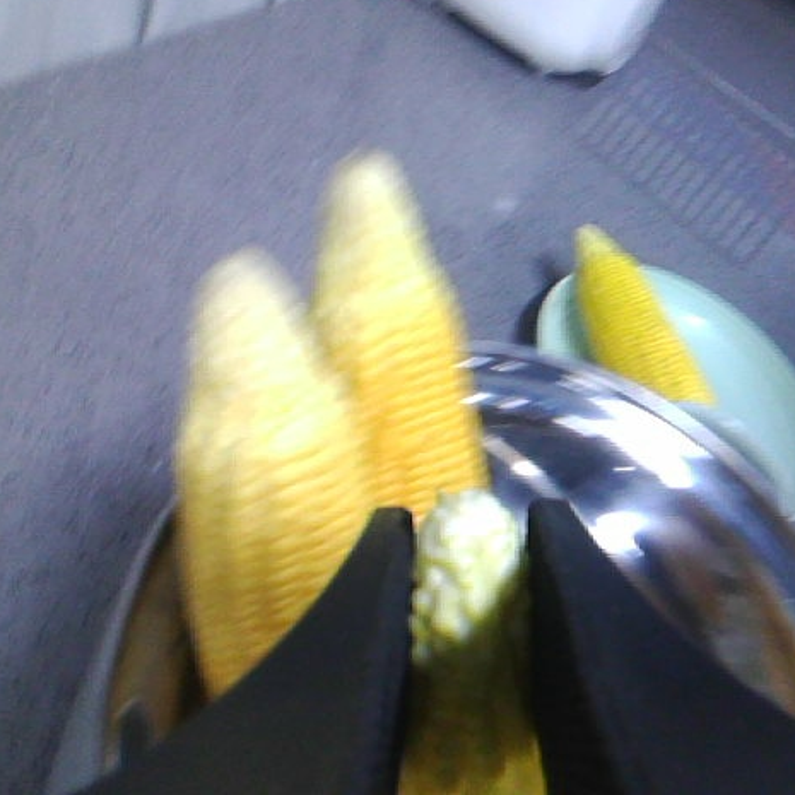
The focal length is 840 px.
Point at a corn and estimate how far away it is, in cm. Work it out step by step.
Position in the image: (633, 341)
Edge pixels: (591, 348), (660, 307)
Span in pixels = sqrt((660 - 591)**2 + (348 - 307)**2) = 80 px
Actual span ~ 4.6 cm
Depth = focal length * actual span / span in pixels = 840 * 4.6 / 80 = 48.3 cm
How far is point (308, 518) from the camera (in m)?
0.179
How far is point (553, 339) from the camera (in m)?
0.490
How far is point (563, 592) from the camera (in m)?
0.091
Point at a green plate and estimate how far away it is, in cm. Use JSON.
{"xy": [766, 411], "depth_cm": 54.7}
